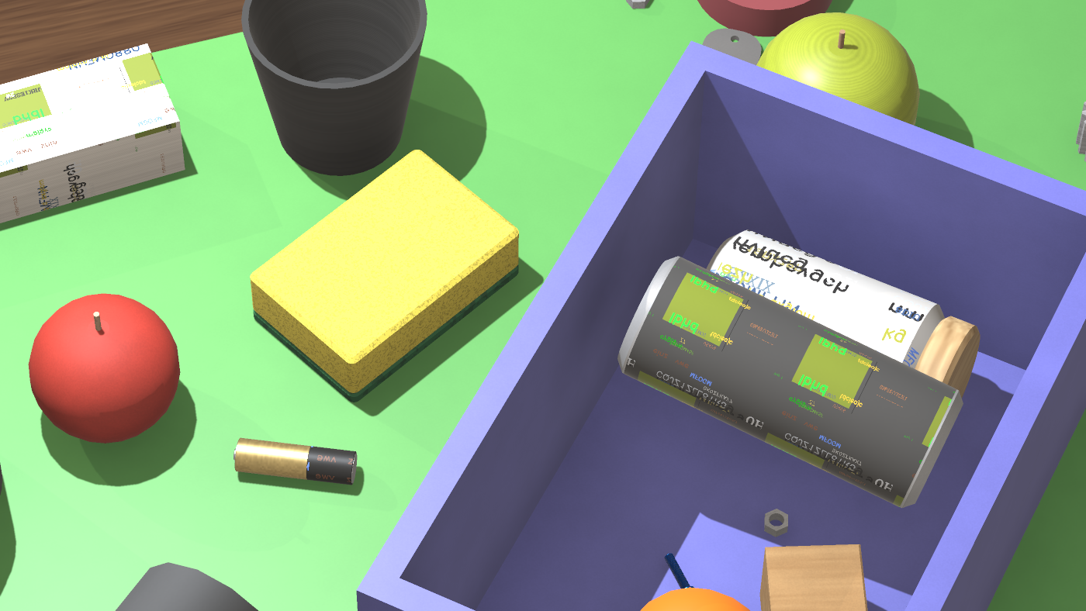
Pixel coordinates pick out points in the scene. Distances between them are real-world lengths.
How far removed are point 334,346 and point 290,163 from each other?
0.128 m

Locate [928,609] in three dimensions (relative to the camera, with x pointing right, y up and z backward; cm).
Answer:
(14.5, -11.4, -138.3)

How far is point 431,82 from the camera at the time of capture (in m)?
1.684

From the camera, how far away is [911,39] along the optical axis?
1702mm

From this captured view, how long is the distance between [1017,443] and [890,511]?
13.0 centimetres

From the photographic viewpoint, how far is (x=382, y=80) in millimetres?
1588

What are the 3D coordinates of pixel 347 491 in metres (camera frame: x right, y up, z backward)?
(-0.083, -0.078, -1.554)

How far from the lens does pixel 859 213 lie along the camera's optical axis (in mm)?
1560

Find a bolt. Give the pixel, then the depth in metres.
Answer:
(676, 571), 1.523 metres

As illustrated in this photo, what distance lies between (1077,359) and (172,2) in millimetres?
1182

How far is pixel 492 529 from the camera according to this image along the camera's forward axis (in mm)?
1494

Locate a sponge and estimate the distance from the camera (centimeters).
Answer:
[385,274], 158.0 centimeters

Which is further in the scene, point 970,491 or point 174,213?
point 174,213

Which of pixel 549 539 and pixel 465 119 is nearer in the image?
pixel 549 539

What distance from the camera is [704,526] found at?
60.71 inches

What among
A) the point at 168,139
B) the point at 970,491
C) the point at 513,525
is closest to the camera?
the point at 970,491

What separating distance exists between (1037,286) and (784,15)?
217mm

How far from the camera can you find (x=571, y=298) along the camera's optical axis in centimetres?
147.1

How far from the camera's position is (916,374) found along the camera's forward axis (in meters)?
1.485
